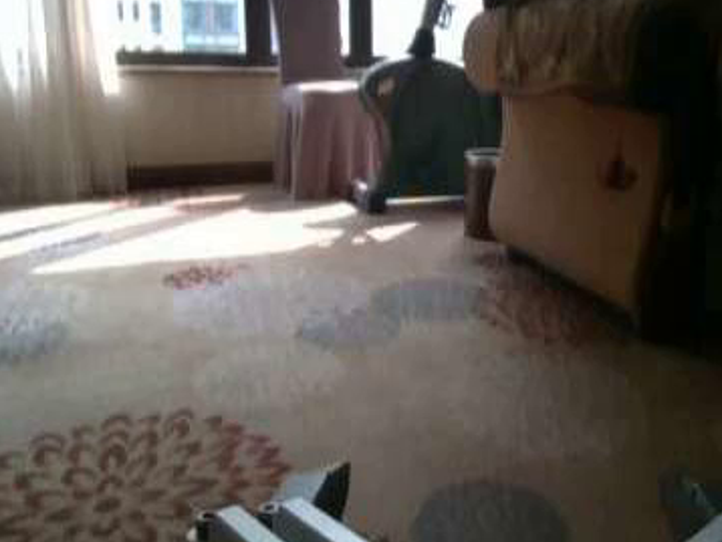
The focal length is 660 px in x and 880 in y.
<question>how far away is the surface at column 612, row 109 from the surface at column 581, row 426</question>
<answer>about 0.72 m</answer>
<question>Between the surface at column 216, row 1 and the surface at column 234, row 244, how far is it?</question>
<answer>about 1.65 m</answer>
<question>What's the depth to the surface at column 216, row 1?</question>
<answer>about 3.83 m</answer>
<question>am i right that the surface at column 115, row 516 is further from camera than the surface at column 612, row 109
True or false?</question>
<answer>false</answer>
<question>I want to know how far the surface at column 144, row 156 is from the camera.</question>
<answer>about 3.69 m</answer>
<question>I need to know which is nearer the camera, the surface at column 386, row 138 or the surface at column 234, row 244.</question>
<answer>the surface at column 234, row 244</answer>
